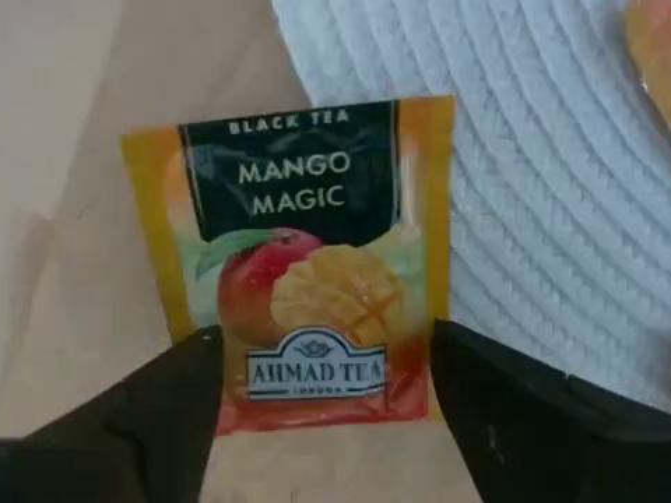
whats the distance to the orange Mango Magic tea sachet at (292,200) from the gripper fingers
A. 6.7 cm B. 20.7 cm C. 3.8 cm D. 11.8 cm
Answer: C
